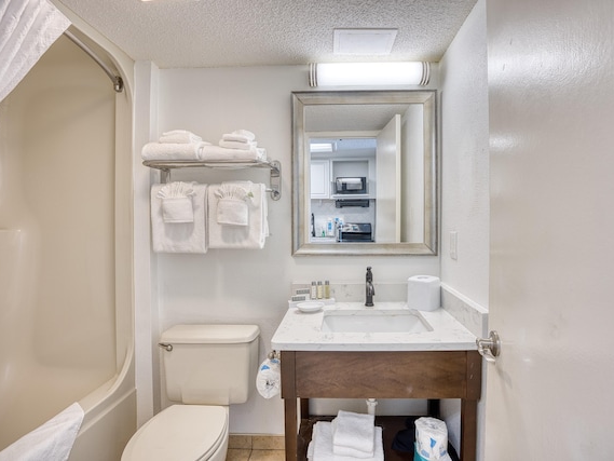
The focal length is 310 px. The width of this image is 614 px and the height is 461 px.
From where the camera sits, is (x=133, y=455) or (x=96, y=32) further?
(x=96, y=32)

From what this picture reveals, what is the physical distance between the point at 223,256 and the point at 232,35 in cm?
108

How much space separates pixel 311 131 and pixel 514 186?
120 centimetres

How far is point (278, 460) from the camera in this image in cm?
166

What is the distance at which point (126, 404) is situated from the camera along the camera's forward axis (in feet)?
5.34

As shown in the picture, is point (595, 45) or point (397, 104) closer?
point (595, 45)

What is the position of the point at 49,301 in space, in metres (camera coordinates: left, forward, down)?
(1.42, 1.82, 0.39)

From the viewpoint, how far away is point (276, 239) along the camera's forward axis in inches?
69.1

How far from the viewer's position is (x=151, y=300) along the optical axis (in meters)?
1.72

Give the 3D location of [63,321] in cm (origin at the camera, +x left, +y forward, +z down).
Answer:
(134, 181, 50)

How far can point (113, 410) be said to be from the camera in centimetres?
153

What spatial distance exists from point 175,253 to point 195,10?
3.71 feet

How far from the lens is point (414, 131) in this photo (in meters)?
1.65

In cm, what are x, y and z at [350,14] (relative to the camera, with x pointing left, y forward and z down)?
(-18, 127, -88)

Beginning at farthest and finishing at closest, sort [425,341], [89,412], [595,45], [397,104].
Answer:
1. [397,104]
2. [89,412]
3. [425,341]
4. [595,45]

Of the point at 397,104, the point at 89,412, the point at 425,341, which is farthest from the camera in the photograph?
the point at 397,104

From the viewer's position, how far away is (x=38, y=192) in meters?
1.82

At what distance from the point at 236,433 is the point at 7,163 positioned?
1954mm

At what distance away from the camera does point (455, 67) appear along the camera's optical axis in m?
1.39

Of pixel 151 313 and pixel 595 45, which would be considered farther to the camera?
pixel 151 313

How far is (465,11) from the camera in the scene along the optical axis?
1.23 metres

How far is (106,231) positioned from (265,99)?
1129mm

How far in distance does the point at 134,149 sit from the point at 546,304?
1848 millimetres
